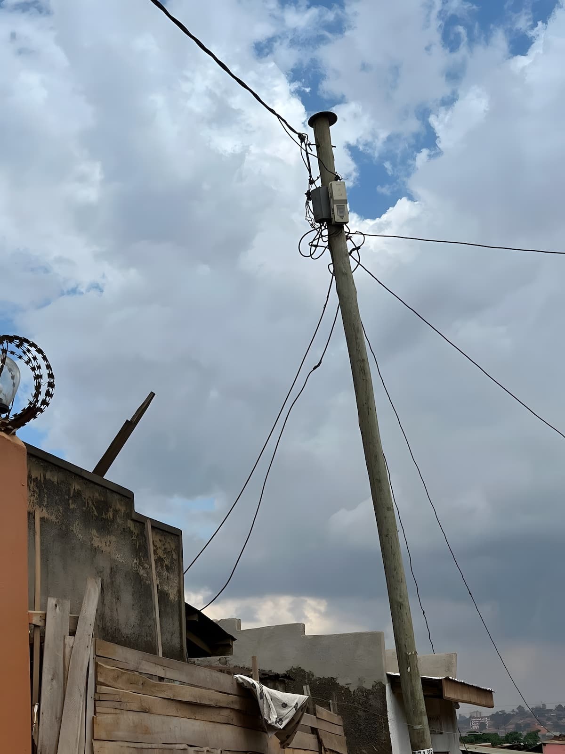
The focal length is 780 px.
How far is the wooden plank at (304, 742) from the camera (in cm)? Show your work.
Edge pixels: (285, 749), (319, 749)
Actual size ≈ 43.3 cm
Size in the image = 319 − 285 = 34 px
Depth = focal length × actual size / size in the image = 780 × 43.3 / 34 = 993.4 cm
